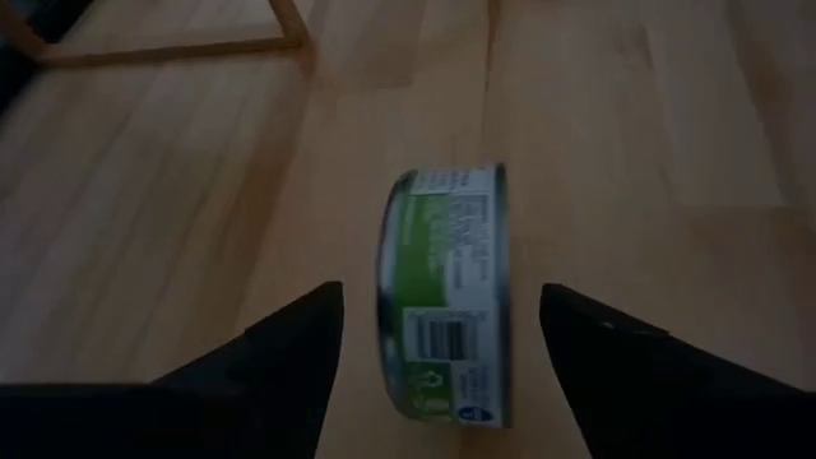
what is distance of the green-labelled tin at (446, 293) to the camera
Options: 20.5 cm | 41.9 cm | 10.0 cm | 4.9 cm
10.0 cm
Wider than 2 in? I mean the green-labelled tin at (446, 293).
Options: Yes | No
No
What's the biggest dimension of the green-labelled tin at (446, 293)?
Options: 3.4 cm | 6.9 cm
6.9 cm
